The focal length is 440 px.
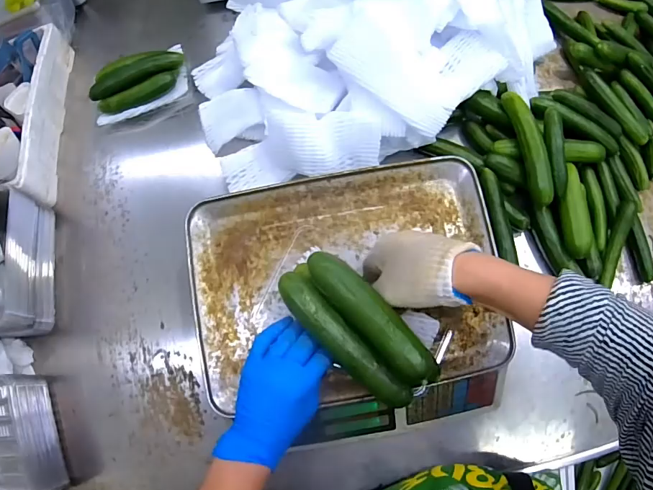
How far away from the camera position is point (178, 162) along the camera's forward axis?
63.4cm

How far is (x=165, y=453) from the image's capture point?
0.529m

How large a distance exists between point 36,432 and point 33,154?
0.416 metres

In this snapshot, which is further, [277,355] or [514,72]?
[514,72]

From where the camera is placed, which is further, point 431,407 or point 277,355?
point 431,407

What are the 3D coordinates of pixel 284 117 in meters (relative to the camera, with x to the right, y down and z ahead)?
(-0.053, -0.161, 0.538)

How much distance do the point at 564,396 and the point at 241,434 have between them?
1.431 feet

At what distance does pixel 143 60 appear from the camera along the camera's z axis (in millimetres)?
631

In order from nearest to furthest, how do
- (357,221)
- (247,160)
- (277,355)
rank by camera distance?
1. (277,355)
2. (357,221)
3. (247,160)

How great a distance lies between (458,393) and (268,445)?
0.231 meters

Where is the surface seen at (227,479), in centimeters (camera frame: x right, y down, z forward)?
(-9.2, 21.3, 35.5)

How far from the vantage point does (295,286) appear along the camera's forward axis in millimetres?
403

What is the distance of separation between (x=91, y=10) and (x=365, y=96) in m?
0.701

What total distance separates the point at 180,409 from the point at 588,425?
0.577 metres

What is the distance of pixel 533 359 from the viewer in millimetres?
538

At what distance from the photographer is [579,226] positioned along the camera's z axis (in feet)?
1.689

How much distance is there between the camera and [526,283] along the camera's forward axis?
32.4 centimetres

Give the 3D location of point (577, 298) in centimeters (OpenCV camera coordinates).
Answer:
(19.1, 4.0, 29.6)

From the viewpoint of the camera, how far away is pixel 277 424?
37.4 cm

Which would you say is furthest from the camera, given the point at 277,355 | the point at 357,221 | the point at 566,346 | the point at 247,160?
the point at 247,160

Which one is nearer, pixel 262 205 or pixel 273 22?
pixel 262 205

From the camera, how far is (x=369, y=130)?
0.510 meters

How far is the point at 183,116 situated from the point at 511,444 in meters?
0.694
